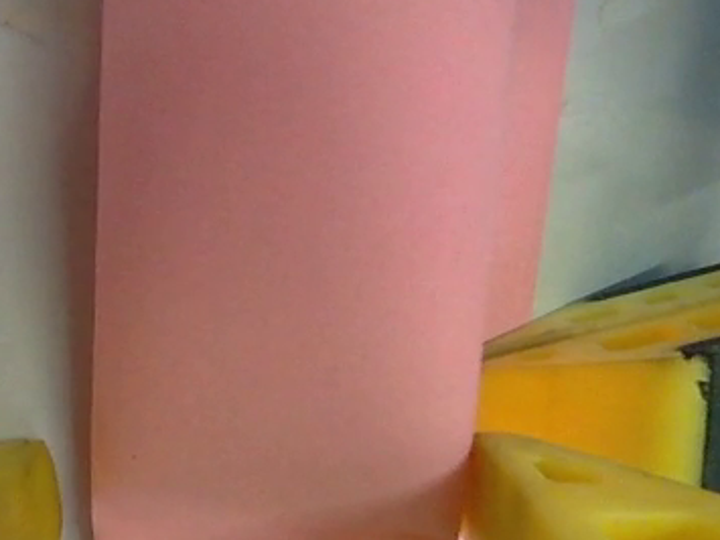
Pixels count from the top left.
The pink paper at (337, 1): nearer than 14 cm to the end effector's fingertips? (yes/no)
yes

